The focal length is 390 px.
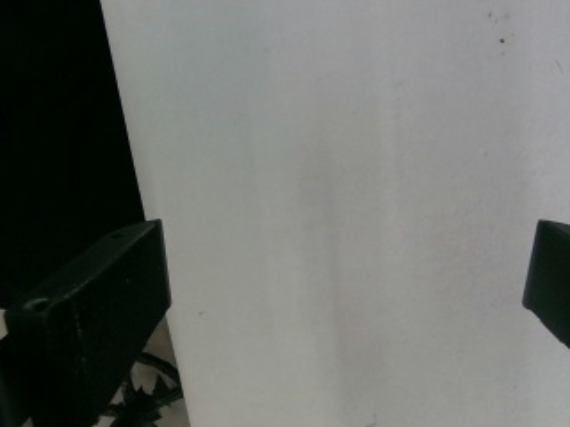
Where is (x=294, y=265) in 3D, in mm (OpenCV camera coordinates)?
(5, 27, 198)

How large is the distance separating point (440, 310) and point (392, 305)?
0.024 meters

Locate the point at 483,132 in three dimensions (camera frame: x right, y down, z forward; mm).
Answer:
(95, -39, 178)

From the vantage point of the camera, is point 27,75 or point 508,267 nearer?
point 508,267

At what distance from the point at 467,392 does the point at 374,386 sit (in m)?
0.048

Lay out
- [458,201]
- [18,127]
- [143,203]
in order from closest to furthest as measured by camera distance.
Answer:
[458,201]
[143,203]
[18,127]

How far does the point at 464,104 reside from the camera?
0.583ft

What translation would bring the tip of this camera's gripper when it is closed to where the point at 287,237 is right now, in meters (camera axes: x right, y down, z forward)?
(-0.014, 0.006, 0.085)

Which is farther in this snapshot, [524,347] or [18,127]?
[18,127]

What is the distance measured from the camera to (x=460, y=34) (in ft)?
0.571

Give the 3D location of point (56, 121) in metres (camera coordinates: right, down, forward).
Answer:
(-0.179, -0.072, 0.313)

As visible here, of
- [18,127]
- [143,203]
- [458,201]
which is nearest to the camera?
[458,201]

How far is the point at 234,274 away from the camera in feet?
0.663

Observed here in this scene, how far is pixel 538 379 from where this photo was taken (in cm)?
19.0

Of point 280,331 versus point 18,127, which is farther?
point 18,127

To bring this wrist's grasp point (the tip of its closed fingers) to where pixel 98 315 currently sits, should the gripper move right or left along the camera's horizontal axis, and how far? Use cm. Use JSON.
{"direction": "left", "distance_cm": 4.9}

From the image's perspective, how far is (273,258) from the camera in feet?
0.651

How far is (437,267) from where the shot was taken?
7.43 inches

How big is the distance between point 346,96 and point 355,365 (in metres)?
0.137

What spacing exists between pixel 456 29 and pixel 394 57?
0.102ft

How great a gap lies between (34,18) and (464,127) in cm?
32.7

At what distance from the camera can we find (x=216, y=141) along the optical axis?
0.195 meters

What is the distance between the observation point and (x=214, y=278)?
0.204 m

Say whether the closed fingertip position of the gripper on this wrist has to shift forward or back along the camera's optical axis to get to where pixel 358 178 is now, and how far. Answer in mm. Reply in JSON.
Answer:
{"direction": "forward", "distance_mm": 77}

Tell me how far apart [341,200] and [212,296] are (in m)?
0.083

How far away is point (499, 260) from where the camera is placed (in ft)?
0.606

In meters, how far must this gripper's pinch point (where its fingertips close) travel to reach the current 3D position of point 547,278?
0.053
